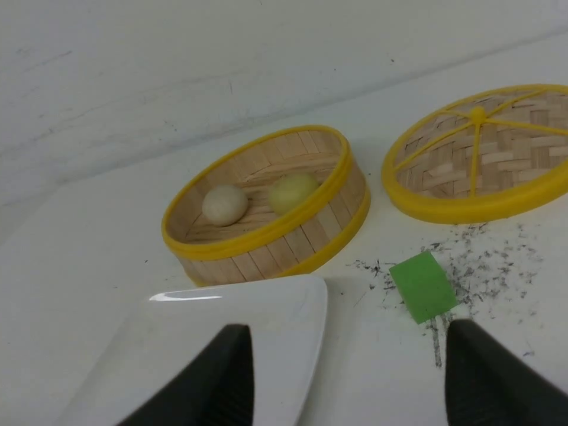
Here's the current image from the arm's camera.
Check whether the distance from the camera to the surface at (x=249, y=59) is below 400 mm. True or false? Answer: false
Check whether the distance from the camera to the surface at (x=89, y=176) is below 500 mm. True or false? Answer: false
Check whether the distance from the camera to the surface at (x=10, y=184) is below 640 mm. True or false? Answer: false
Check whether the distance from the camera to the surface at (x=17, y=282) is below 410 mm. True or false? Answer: false
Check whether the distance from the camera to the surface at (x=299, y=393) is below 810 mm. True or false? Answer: true
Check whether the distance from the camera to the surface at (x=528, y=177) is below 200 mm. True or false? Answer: false
